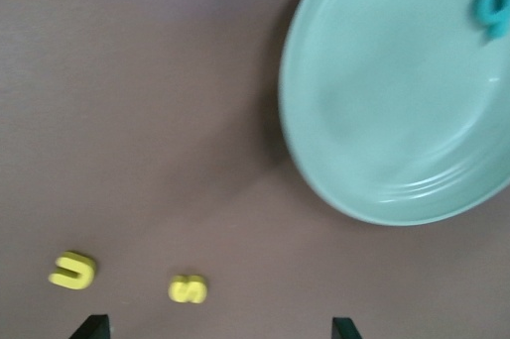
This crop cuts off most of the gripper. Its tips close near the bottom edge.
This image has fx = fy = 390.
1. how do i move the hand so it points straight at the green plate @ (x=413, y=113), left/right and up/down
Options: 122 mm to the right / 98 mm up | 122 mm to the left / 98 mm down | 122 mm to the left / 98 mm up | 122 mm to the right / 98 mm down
122 mm to the right / 98 mm up
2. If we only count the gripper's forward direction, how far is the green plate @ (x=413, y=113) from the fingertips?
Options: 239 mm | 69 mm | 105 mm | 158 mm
105 mm
